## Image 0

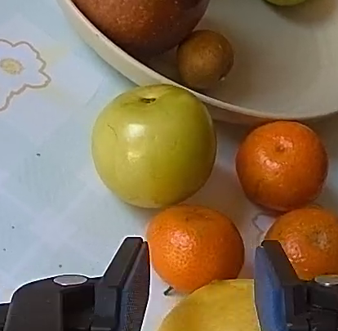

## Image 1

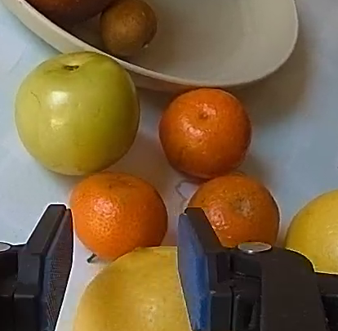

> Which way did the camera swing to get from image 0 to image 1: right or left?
Right
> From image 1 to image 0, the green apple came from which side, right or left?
Left
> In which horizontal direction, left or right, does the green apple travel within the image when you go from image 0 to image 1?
Left
